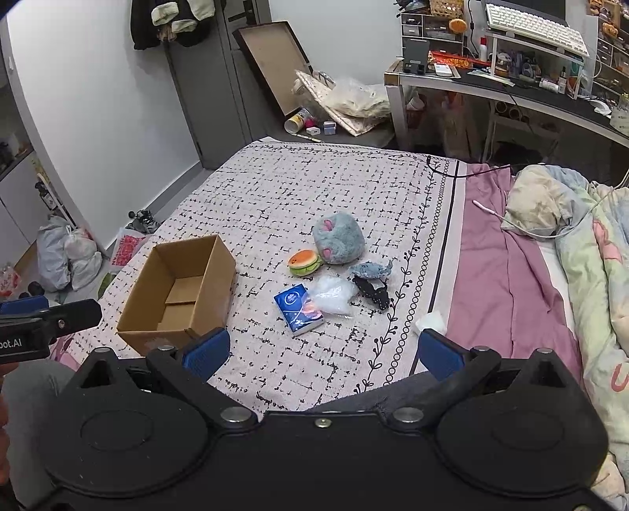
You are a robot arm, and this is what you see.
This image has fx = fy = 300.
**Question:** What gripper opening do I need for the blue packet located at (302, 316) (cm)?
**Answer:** Something like 4.8 cm.

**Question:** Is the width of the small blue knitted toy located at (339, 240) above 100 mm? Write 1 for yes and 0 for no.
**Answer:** 0

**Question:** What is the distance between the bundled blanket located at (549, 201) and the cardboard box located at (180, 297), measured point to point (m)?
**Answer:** My estimate is 0.768 m.

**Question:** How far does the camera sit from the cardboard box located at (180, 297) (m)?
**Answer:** Somewhere near 0.519 m.

